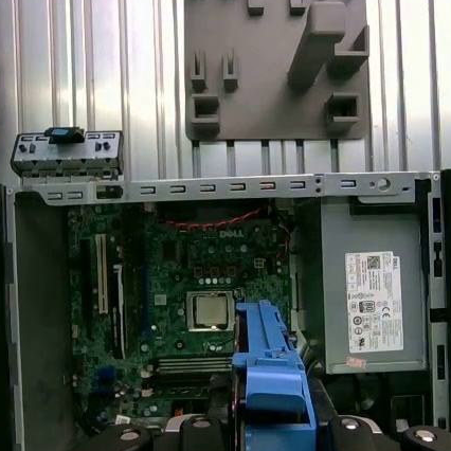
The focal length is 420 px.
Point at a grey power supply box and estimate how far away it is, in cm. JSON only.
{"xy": [376, 298], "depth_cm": 32.4}
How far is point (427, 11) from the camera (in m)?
0.484
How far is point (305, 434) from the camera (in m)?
0.117
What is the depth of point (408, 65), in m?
0.484
